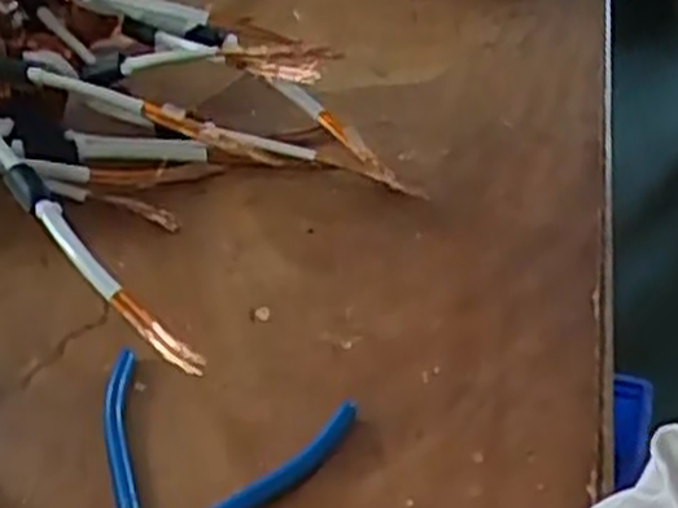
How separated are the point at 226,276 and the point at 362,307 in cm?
8.4

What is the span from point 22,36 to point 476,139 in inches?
12.62

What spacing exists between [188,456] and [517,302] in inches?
8.41

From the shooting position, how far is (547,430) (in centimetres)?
50.3

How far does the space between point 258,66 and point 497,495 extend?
1.059ft

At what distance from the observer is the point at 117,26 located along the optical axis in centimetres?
71.4

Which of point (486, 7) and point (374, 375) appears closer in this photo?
point (374, 375)

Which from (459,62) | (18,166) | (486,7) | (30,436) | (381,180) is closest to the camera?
(30,436)

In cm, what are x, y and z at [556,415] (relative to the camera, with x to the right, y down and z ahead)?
(11.2, 8.3, 51.0)

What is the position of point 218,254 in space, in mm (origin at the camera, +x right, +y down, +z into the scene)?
(-72, 0, 594)

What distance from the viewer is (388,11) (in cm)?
82.4

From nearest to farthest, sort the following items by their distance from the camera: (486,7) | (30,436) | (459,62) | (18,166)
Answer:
1. (30,436)
2. (18,166)
3. (459,62)
4. (486,7)

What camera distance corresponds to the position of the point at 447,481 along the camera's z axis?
0.48m

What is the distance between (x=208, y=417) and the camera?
1.625 feet

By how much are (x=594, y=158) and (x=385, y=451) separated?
11.80 inches

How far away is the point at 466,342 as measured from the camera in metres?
0.55

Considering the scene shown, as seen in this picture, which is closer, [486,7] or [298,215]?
[298,215]

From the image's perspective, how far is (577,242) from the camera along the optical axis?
2.050 feet

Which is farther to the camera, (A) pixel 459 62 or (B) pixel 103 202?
(A) pixel 459 62

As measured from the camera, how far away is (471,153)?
2.248 feet

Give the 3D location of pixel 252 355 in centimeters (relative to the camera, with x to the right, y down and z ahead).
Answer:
(-4.6, 5.4, 53.2)

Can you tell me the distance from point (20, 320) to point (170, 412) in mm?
122

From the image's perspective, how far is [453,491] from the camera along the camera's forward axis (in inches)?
18.68
